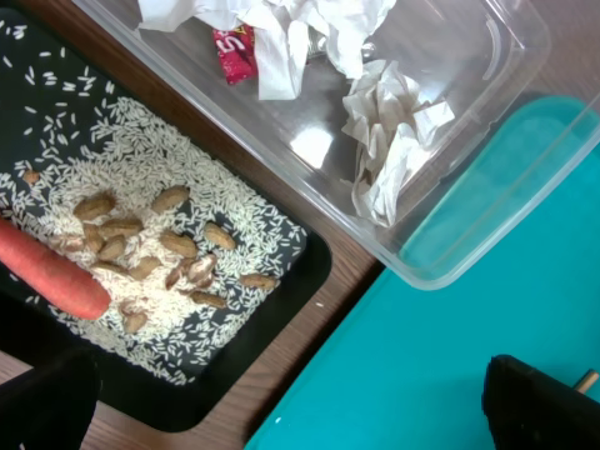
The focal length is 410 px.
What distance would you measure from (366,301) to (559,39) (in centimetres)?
23.2

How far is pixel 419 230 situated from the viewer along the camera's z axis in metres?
0.30

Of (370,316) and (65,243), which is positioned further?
(370,316)

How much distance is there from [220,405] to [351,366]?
0.12 metres

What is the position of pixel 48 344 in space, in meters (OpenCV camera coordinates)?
(-0.179, 0.085, 0.283)

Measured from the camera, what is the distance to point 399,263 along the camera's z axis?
0.21 m

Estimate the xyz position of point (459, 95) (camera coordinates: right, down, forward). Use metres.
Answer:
(0.112, -0.091, 0.288)

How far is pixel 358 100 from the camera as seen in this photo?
0.24 meters

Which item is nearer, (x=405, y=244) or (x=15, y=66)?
(x=15, y=66)

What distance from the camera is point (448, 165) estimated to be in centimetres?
29.7

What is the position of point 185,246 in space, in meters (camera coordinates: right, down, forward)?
(-0.081, 0.016, 0.286)

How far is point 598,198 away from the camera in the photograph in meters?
0.33

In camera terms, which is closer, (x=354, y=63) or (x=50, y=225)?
(x=354, y=63)

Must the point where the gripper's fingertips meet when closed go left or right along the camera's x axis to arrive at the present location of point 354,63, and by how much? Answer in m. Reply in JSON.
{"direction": "right", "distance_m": 0.034}

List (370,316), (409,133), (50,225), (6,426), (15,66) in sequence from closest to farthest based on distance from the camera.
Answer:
(6,426), (409,133), (15,66), (50,225), (370,316)

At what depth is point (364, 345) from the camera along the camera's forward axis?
34.3 cm

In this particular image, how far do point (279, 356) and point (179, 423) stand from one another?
90 millimetres

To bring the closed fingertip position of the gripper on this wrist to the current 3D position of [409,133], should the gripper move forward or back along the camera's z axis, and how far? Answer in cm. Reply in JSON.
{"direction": "forward", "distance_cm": 12.6}

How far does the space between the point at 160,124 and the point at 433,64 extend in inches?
7.42

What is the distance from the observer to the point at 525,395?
80 mm

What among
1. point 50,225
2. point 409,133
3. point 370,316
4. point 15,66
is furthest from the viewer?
point 370,316

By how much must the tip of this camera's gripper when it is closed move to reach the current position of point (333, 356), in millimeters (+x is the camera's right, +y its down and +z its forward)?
(30, 77, 246)

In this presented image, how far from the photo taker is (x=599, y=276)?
357mm

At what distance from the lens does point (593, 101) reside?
0.688 ft

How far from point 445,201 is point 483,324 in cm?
12.8

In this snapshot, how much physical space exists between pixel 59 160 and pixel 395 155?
214 mm

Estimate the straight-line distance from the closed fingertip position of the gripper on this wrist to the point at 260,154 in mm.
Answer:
116
